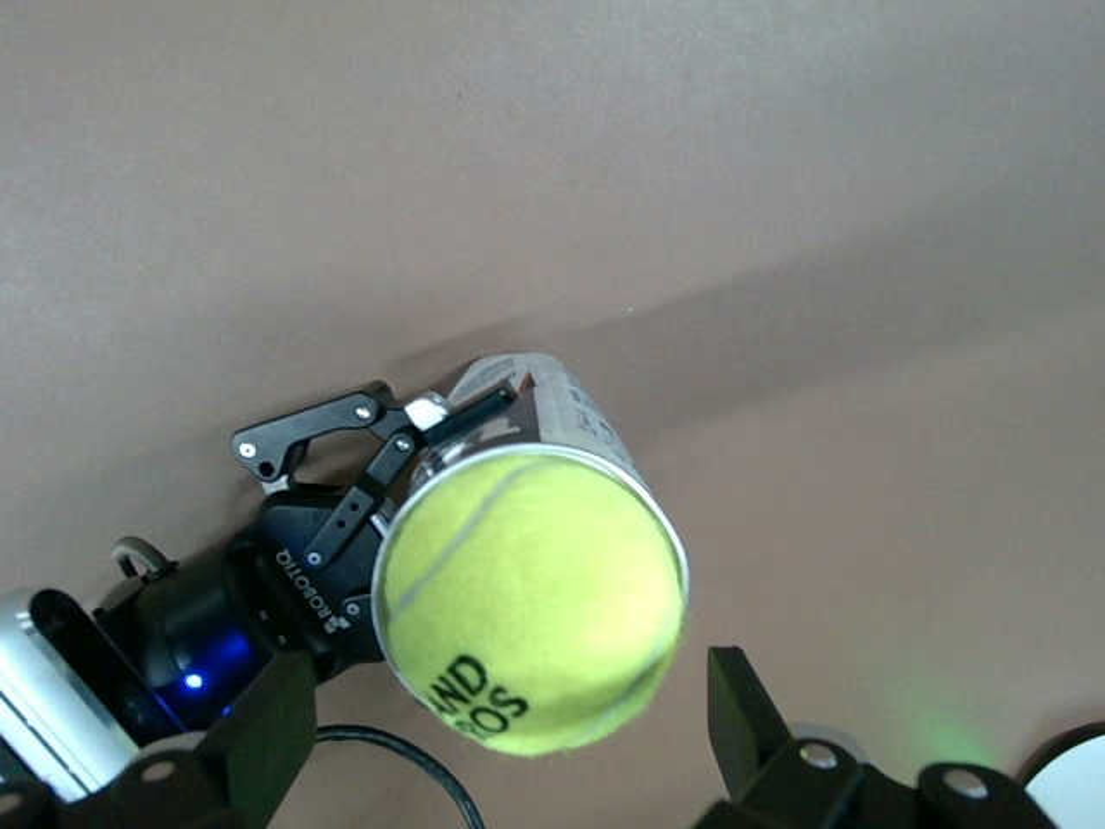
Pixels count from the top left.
The yellow tennis ball at (527, 596) is approximately 8.2 centimetres in width.
